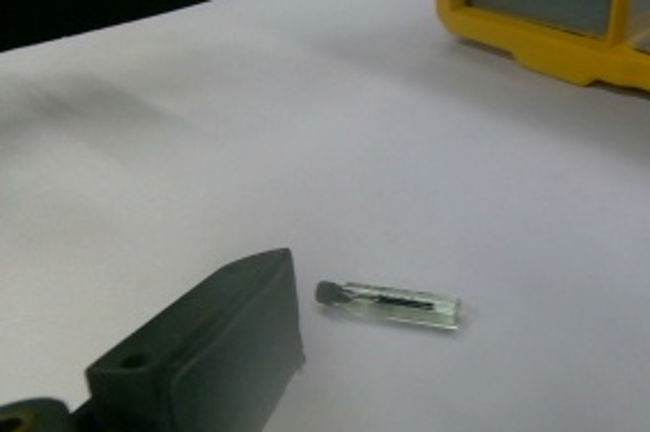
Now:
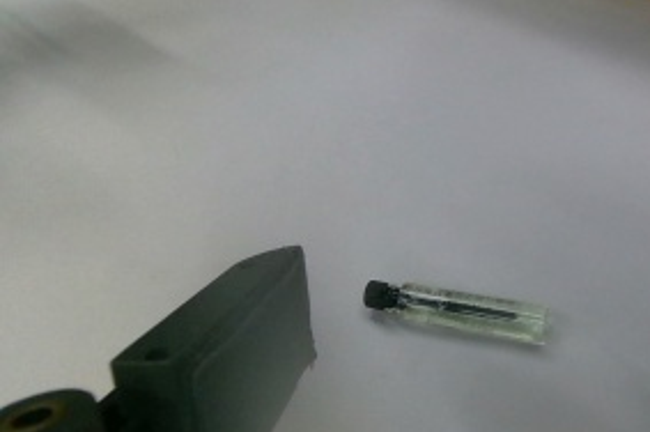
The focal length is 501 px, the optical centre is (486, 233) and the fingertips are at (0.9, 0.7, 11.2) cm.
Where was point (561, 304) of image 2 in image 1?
[472, 299]
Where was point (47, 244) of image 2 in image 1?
[48, 258]
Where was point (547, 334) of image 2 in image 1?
[458, 319]
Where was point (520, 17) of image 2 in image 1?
[463, 96]
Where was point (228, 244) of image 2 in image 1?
[211, 257]
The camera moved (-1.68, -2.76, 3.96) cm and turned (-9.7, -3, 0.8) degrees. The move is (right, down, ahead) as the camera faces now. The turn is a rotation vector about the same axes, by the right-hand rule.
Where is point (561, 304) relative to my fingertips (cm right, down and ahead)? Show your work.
Match in image 1: (472, 299)
Lens distortion: small
Corrected for the turn = (472, 299) rotated by (9.7, 3, -0.8) degrees = (499, 214)
Parallax in y = 214 − 304 = -90 px
Pixels from centre = 214 − 233 = -19 px
Depth = (focal length × move down − pixels from centre × move ahead) ÷ parallax = (501 × (-2.76) − (-19) × 3.96) ÷ (-90) = (-1382.76 − (-75.24)) ÷ (-90) = -1307.52 ÷ (-90) = 14.5 cm
Right of the camera = (x − centre x) × depth ÷ focal length = (561 − 486) × 14.5 ÷ 501 = 2.2 cm
Down from the camera = (y − centre y) × depth ÷ focal length = (304 − 233) × 14.5 ÷ 501 = 2.1 cm
Offset = (right, down, depth) − fingertips = (2.2, 2.1, 14.5) − (0.9, 0.7, 11.2) = (1.3, 1.4, 3.3) cm
Between the fingers? no
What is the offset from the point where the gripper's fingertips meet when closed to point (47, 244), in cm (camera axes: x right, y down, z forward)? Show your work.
Match in image 1: (48, 258)
Lens distortion: small
Corrected for the turn = (48, 258) rotated by (9.7, 3, -0.8) degrees = (90, 179)
Parallax in y = 179 − 244 = -65 px
Pixels from centre = 179 − 233 = -54 px
Depth = (focal length × move down − pixels from centre × move ahead) ÷ parallax = (501 × (-2.76) − (-54) × 3.96) ÷ (-65) = (-1382.76 − (-213.84)) ÷ (-65) = -1168.92 ÷ (-65) = 18.0 cm
Right of the camera = (x − centre x) × depth ÷ focal length = (47 − 486) × 18.0 ÷ 501 = -15.8 cm
Down from the camera = (y − centre y) × depth ÷ focal length = (244 − 233) × 18.0 ÷ 501 = 0.4 cm
Offset = (right, down, depth) − fingertips = (-15.8, 0.4, 18.0) − (0.9, 0.7, 11.2) = (-16.7, -0.3, 6.8) cm
Between the fingers? no
